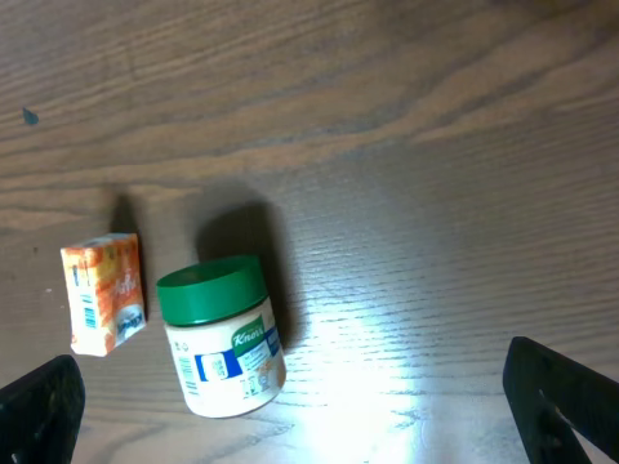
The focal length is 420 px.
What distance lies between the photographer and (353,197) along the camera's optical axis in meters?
0.261

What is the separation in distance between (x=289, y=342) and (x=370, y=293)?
0.068 meters

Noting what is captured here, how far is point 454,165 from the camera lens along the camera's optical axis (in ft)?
0.804

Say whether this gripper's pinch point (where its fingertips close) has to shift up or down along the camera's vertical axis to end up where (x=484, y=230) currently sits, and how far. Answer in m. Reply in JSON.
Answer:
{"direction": "up", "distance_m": 0.036}

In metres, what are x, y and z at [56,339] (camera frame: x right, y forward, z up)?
(-0.214, 0.339, -0.091)

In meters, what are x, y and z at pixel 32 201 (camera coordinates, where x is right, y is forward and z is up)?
(-0.219, 0.316, 0.024)

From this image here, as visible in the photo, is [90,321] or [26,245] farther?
[26,245]

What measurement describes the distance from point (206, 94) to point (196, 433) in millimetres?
257

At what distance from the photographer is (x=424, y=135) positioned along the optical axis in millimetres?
245

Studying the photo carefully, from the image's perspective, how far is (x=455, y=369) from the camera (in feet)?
0.883

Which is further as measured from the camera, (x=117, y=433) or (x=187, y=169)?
(x=117, y=433)

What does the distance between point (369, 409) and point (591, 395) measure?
0.773ft

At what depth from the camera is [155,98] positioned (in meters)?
0.276

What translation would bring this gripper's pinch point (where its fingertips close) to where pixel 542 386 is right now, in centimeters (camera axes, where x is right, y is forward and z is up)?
(5.2, -1.1, 0.4)

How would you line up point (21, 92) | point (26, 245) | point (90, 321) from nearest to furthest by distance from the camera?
point (90, 321)
point (21, 92)
point (26, 245)

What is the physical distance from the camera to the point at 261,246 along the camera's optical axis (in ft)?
0.923

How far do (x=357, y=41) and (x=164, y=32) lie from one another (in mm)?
126

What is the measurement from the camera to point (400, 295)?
26.7 cm

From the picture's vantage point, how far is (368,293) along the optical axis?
0.271 meters

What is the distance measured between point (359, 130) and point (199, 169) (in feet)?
0.358

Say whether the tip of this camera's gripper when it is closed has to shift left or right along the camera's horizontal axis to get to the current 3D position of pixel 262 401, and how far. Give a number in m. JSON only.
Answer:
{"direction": "left", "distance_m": 0.021}

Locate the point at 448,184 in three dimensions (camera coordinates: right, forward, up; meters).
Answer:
(0.080, 0.248, 0.027)

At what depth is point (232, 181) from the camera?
27.6 cm

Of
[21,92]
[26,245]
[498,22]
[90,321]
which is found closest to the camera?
[498,22]

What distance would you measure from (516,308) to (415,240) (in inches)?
2.77

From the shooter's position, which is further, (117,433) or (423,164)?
(117,433)

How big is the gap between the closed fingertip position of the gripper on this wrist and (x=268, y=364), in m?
0.154
